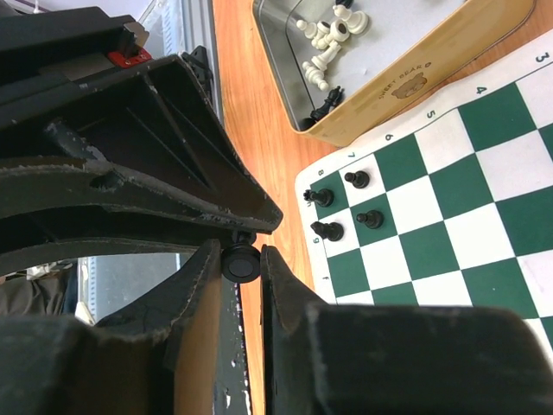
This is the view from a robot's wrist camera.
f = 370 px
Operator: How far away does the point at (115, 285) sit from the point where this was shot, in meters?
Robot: 0.686 m
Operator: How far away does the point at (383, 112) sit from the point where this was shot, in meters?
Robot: 0.309 m
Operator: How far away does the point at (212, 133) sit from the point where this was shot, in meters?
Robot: 0.149 m
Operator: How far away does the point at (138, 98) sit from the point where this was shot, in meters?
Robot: 0.127 m
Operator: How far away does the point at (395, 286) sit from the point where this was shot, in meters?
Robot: 0.300 m
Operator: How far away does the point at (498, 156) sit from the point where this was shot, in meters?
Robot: 0.257 m
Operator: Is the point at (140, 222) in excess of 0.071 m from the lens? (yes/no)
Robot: Yes
